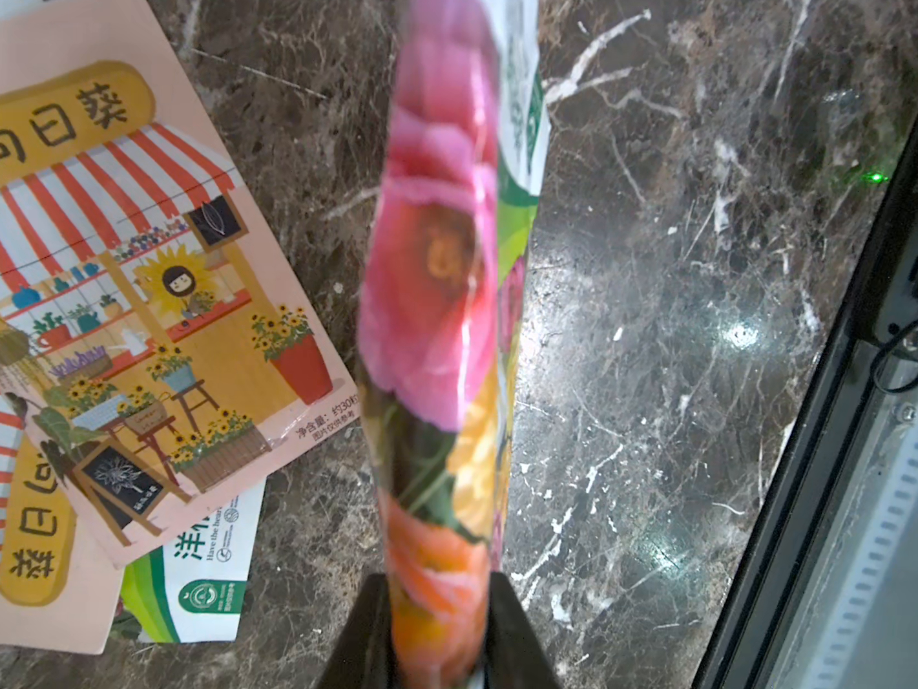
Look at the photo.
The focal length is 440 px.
end effector line-up move for the peach packets seen at (88, 283) (inches; count right and down as positive): -5.0, -1.4
the peach packets seen at (88, 283) forward distance from tips along the approach axis (inches): 3.5
